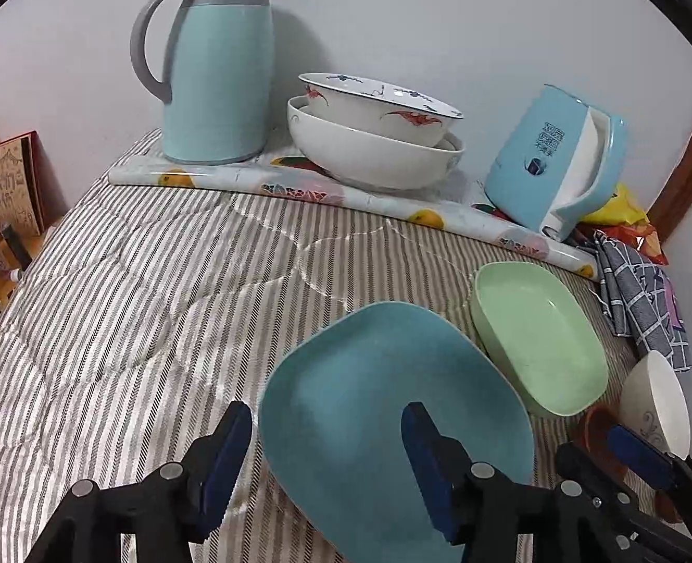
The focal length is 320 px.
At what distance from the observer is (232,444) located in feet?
0.282

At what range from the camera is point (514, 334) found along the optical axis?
0.249 m

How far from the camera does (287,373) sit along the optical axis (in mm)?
146

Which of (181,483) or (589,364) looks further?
(589,364)

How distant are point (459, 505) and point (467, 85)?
483 mm

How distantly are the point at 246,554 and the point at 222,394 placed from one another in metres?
0.091

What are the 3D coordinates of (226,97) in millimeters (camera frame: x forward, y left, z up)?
(268, 114, 189)

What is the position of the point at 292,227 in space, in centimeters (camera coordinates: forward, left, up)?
(27.1, 4.5, 4.7)

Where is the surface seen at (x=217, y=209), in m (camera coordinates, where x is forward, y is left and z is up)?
(0.268, 0.113, 0.067)

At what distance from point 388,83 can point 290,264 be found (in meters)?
0.303

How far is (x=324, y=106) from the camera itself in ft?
0.889

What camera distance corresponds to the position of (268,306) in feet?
0.691

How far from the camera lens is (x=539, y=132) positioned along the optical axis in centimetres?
31.0

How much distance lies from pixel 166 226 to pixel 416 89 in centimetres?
36.3

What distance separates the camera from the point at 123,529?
0.160 feet

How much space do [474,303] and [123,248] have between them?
282 mm

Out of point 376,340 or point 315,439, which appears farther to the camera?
point 376,340

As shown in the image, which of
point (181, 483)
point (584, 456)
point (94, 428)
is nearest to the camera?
point (181, 483)

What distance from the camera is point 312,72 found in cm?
36.4

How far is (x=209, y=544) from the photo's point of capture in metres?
0.106

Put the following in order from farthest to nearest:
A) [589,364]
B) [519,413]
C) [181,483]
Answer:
[589,364] → [519,413] → [181,483]

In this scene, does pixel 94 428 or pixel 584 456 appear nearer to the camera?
pixel 584 456

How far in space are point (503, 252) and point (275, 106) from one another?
34.7 centimetres
